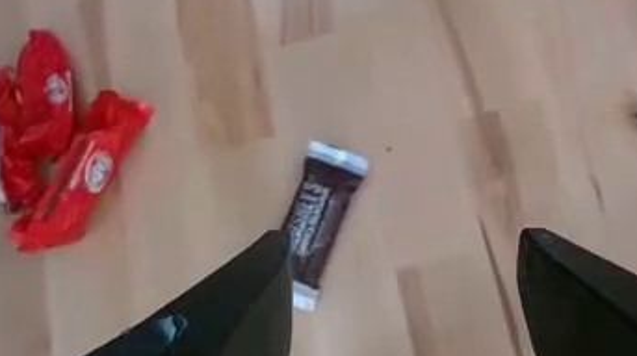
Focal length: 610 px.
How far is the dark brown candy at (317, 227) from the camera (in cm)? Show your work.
Real size ≈ 2.5 cm
Endpoints: (287, 218), (337, 233)
Size in pixels = √((337 - 287)² + (233 - 218)²) = 52 px
Distance from the camera = focal length × real size / size in pixels = 610 × 2.5 / 52 = 29.3 cm
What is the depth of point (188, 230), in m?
0.303
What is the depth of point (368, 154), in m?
0.299
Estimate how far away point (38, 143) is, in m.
0.305
